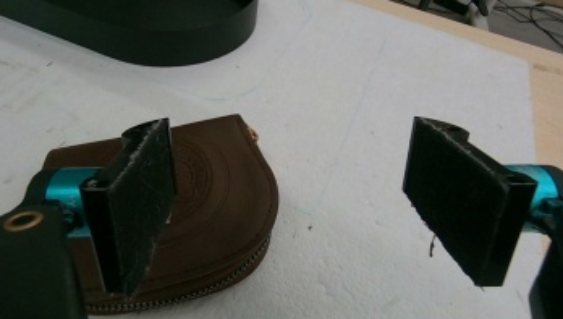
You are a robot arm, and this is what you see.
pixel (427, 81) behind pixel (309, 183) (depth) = 0.083 meters.
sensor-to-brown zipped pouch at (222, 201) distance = 0.151 meters.
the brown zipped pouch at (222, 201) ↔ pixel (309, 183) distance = 0.067 meters.
